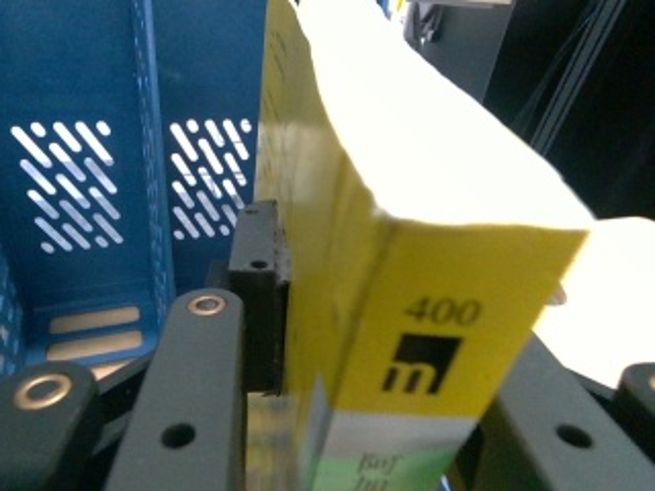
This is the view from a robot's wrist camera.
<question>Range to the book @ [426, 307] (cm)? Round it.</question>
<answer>The camera sees the book @ [426, 307] at a depth of 5 centimetres.</answer>
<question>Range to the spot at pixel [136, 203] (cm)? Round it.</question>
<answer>The camera sees the spot at pixel [136, 203] at a depth of 27 centimetres.</answer>
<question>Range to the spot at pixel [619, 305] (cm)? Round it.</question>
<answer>The camera sees the spot at pixel [619, 305] at a depth of 42 centimetres.</answer>
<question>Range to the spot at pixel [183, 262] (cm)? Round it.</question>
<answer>The camera sees the spot at pixel [183, 262] at a depth of 31 centimetres.</answer>
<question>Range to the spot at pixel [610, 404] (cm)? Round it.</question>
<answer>The camera sees the spot at pixel [610, 404] at a depth of 7 centimetres.</answer>
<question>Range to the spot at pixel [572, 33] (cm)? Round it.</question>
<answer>The camera sees the spot at pixel [572, 33] at a depth of 143 centimetres.</answer>
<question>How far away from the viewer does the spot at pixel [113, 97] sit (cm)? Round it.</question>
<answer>The camera sees the spot at pixel [113, 97] at a depth of 23 centimetres.</answer>
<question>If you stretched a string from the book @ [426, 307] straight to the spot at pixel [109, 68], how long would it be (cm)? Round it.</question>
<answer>The segment joining the book @ [426, 307] and the spot at pixel [109, 68] has a length of 23 centimetres.</answer>
